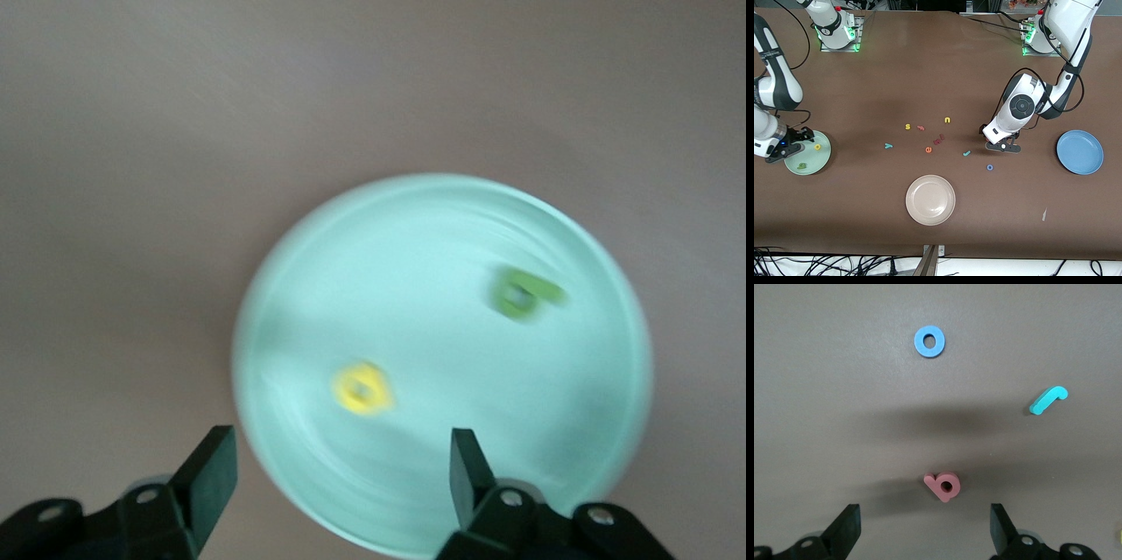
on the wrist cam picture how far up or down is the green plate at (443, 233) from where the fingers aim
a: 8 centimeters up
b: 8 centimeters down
a
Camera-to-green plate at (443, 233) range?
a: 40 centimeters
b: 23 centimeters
b
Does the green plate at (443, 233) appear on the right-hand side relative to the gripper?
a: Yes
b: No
a
